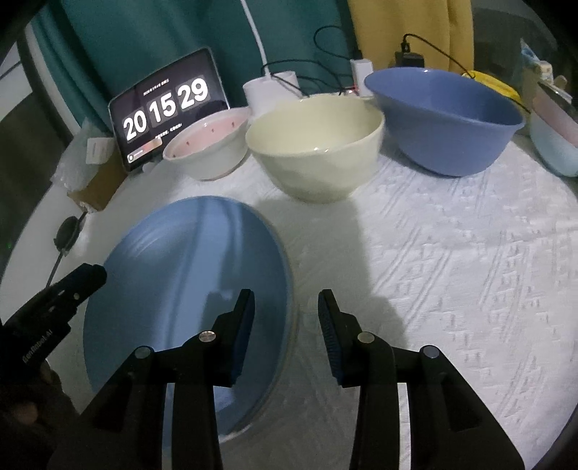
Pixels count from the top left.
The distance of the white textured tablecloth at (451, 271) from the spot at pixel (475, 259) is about 2.6 cm.
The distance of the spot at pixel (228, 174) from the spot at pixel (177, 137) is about 10.4 cm.
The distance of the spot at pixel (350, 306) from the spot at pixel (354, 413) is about 7.0 cm.
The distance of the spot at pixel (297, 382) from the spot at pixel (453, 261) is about 13.4 cm.
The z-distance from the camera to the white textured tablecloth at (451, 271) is 12.4 cm.
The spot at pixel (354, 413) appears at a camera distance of 9.1 cm.
